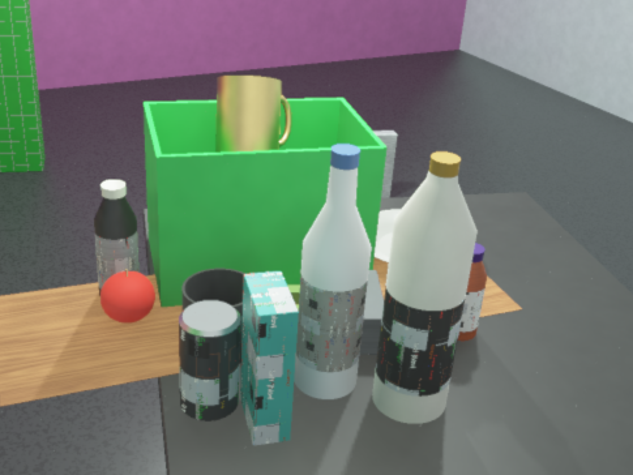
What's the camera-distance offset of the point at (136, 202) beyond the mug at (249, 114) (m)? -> The point at (136, 202) is 1.739 meters farther back.
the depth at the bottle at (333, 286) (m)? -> I'd say 0.856 meters.
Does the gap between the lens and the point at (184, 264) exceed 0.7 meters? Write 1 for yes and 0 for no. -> 1
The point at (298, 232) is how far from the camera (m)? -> Roughly 1.075 meters from the viewpoint.
